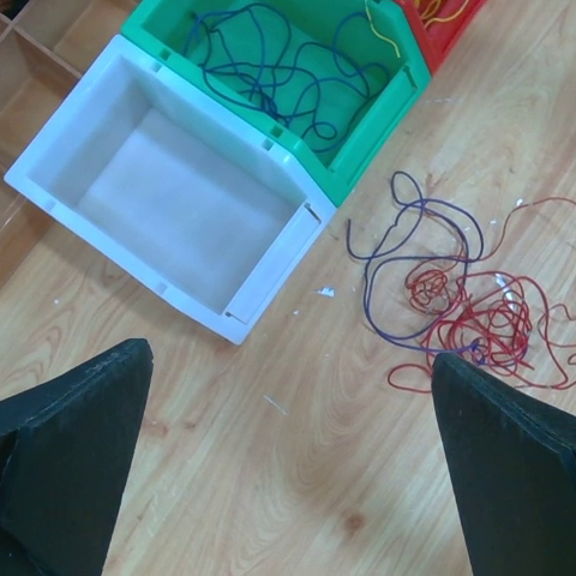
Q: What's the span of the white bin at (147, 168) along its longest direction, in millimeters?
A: 182 mm
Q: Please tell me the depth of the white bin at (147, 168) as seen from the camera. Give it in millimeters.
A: 403 mm
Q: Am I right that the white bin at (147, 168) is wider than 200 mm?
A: no
